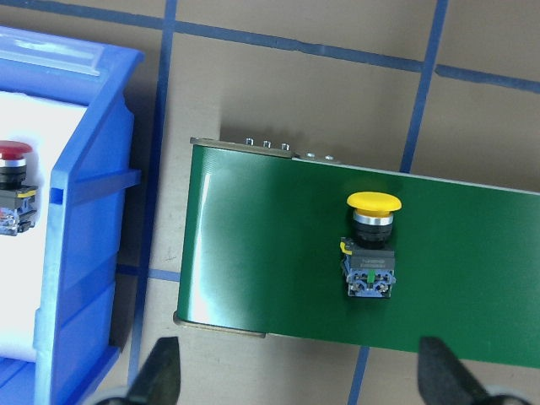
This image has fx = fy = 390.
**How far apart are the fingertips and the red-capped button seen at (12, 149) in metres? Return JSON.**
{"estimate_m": 0.322}

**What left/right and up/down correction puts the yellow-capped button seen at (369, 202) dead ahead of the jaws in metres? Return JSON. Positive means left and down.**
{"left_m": -0.063, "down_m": -0.043}

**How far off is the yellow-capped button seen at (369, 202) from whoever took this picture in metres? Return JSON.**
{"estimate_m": 0.301}

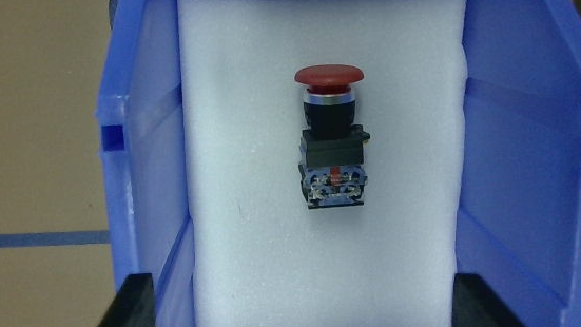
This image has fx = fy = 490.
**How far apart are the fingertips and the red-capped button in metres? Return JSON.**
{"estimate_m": 0.131}

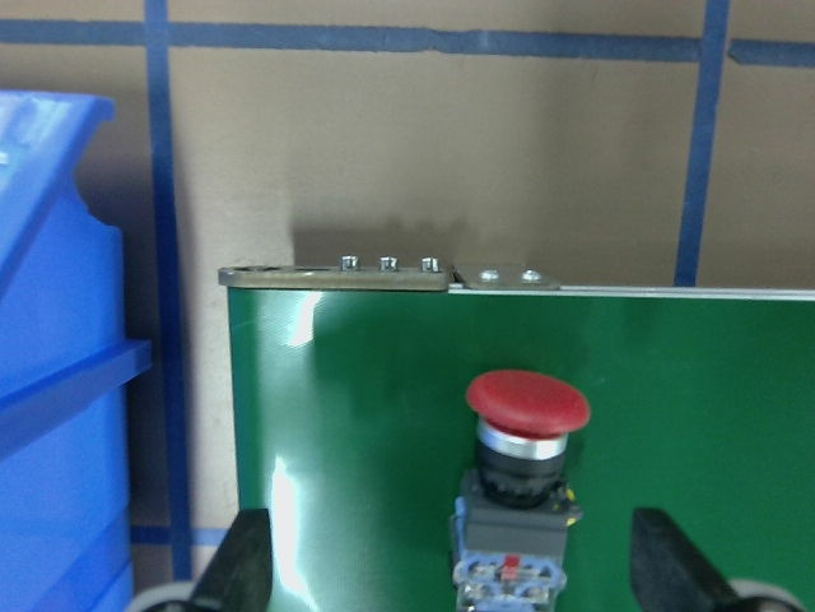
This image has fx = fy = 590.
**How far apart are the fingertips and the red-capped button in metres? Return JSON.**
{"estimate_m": 0.065}

